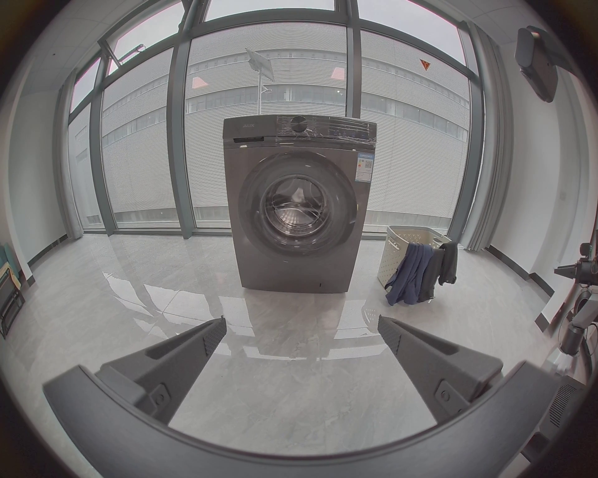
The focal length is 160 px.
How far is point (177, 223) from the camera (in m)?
1.462
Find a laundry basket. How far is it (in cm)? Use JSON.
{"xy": [397, 249], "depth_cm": 75.3}
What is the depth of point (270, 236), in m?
0.711
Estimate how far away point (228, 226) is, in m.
1.507
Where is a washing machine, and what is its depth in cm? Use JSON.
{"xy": [297, 173], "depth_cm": 58.6}
